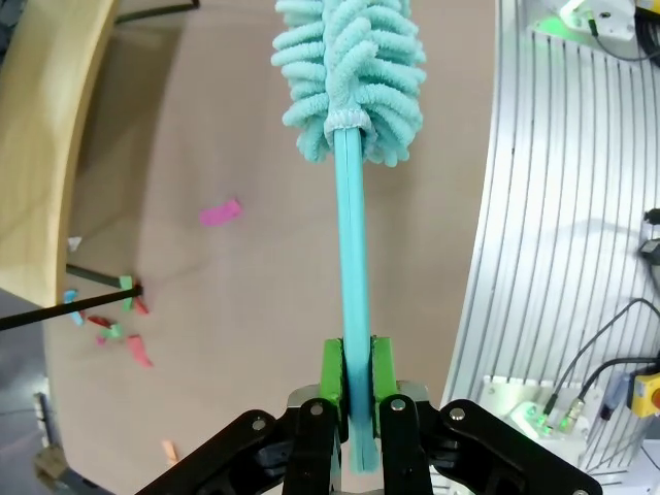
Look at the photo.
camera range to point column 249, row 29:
41.3 centimetres
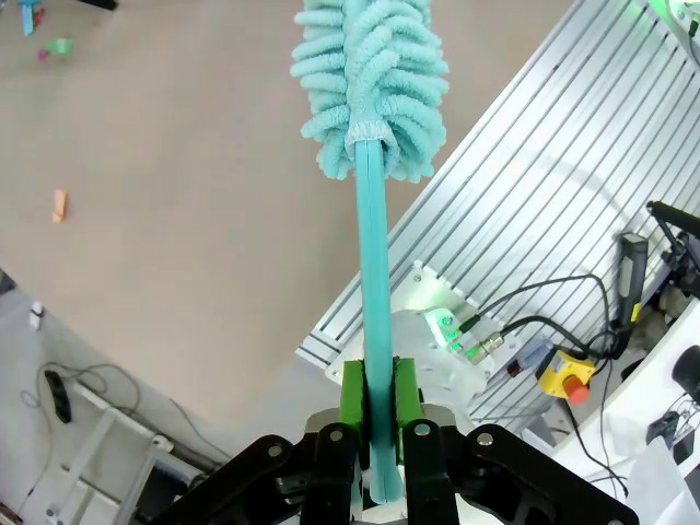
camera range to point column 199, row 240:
41.0 centimetres
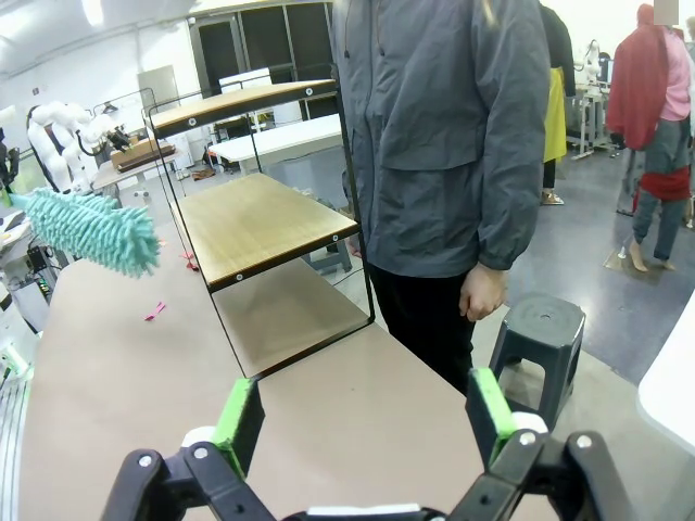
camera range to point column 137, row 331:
63.9 centimetres
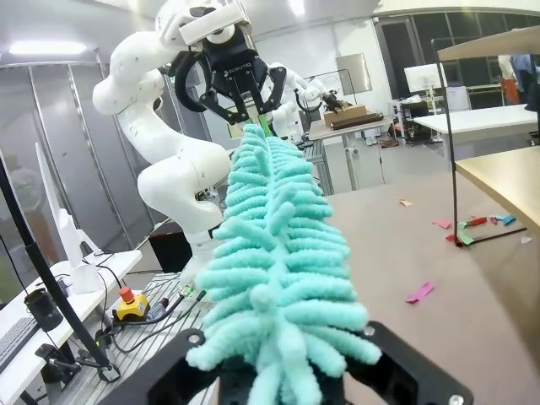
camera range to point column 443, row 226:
55.7 centimetres
